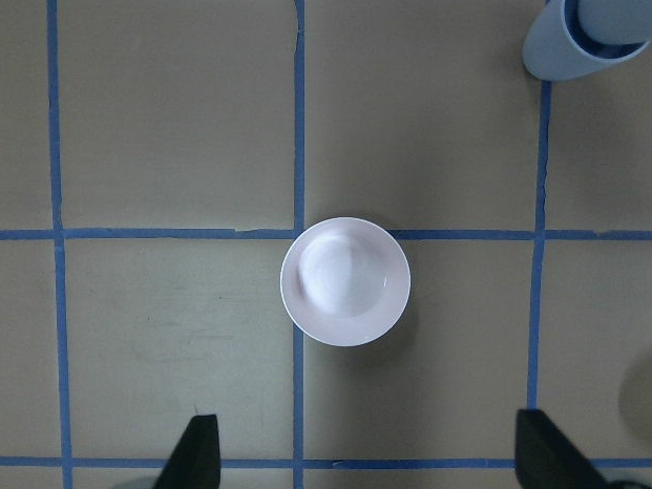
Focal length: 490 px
**Let me check the distance from the surface at (x=56, y=314) to the surface at (x=165, y=275). No need to be exact. Answer in a sentence.**
A string stretched from the surface at (x=56, y=314) to the surface at (x=165, y=275) would measure 0.12 meters.

**How far from the camera would you say the surface at (x=145, y=170) is? No need to be exact. Answer in a sentence.**
The surface at (x=145, y=170) has a depth from the camera of 0.48 meters.

**i need the depth for the surface at (x=255, y=424)
No need to be exact. Answer in a sentence.**
The estimated depth of the surface at (x=255, y=424) from the camera is 0.50 meters.

**Measure the straight-line distance from the surface at (x=255, y=424) to the surface at (x=47, y=32). No need to be exact. Answer in a sentence.**
In the real scene, the surface at (x=255, y=424) and the surface at (x=47, y=32) are separated by 0.44 meters, point to point.

